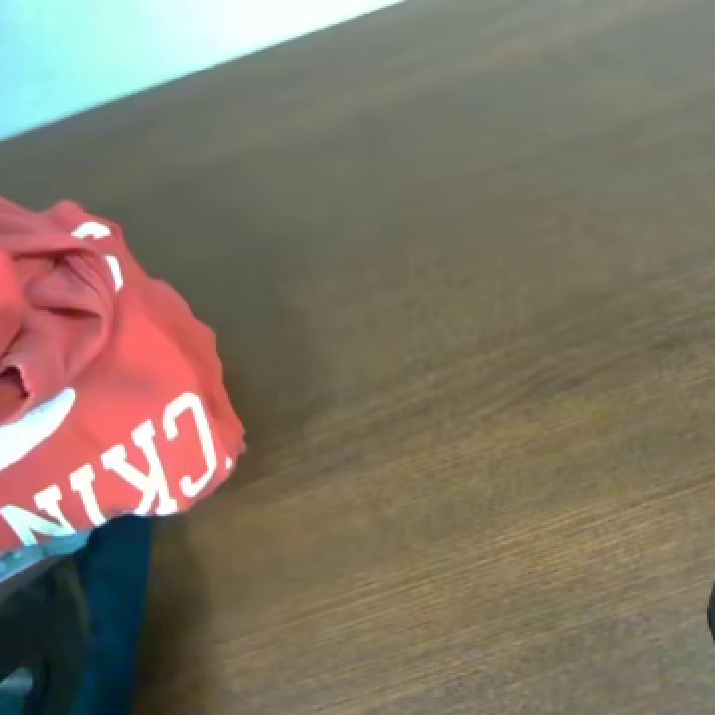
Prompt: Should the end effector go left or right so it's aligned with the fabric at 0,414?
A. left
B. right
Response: A.

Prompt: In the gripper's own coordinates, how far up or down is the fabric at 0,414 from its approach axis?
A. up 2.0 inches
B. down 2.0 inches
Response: B.

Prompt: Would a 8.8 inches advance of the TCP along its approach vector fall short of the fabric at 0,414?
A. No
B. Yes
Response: A.

